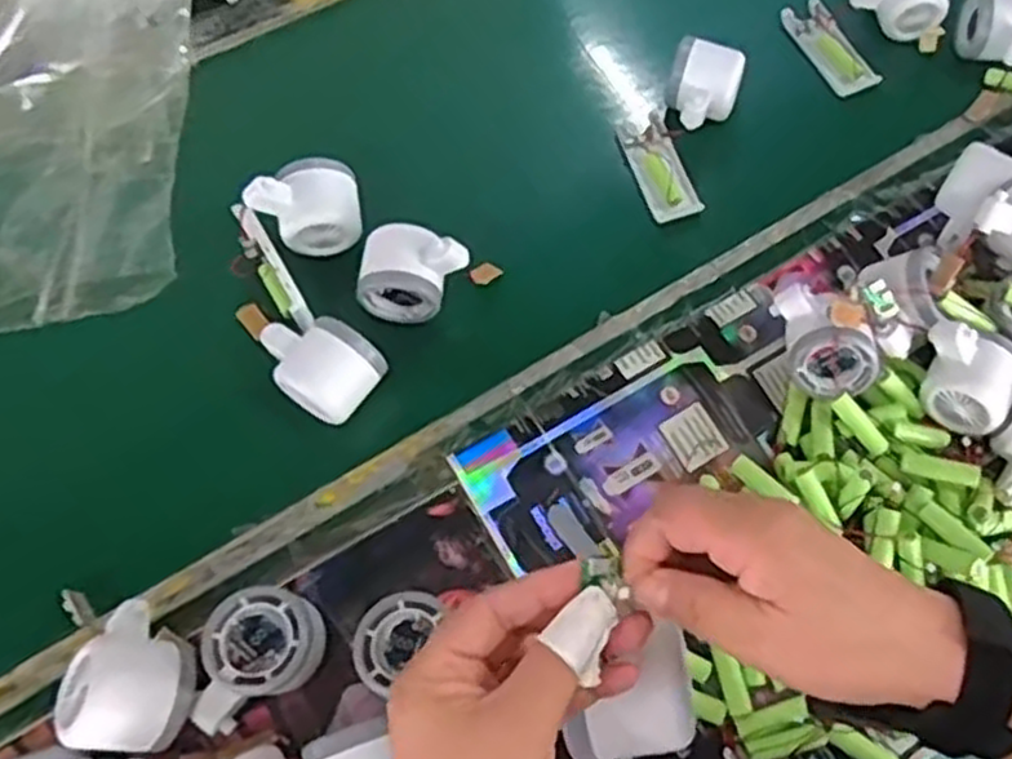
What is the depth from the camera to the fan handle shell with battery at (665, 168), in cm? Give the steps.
Edges: (631, 121), (680, 219)
True size across the view ≈ 8.9 cm
Size in the image = √((680 − 631)² + (219 − 121)²) = 110 px
Focal length ≈ 900 px
Distance = focal length × true size ÷ size in the image = 900 × 8.9 ÷ 110 = 72.8 cm
